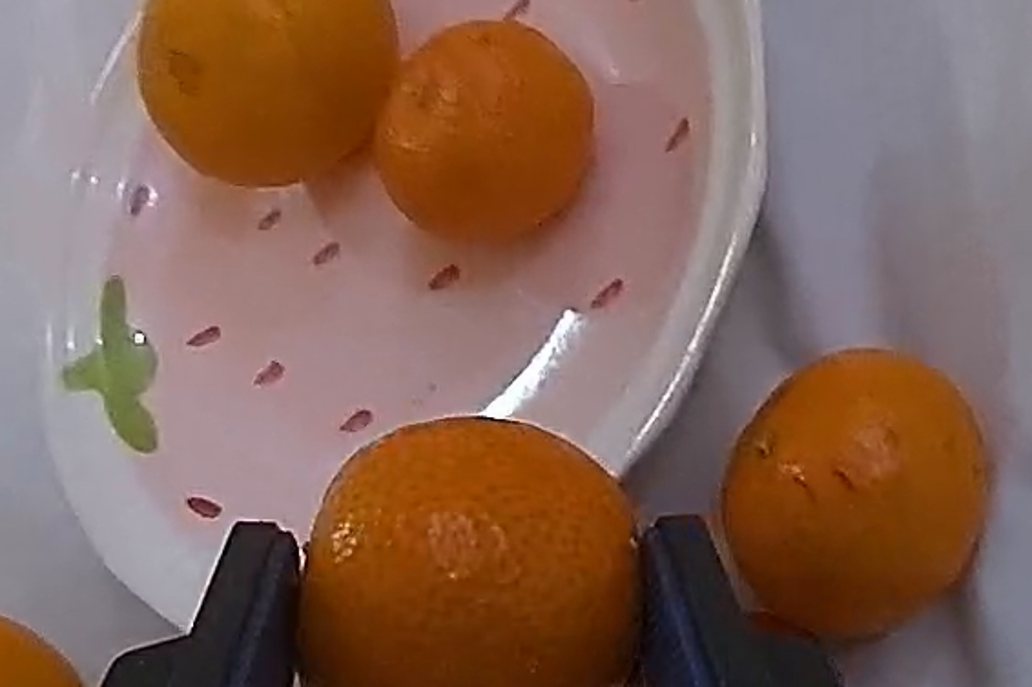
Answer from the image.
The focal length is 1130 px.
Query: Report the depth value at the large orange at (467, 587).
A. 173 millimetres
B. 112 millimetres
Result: B
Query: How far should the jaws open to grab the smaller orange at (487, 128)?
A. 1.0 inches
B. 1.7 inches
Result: B
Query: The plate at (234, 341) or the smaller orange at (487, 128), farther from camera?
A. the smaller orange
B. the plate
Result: B
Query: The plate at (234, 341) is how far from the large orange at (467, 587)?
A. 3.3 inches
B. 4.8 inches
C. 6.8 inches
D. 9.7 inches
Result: C
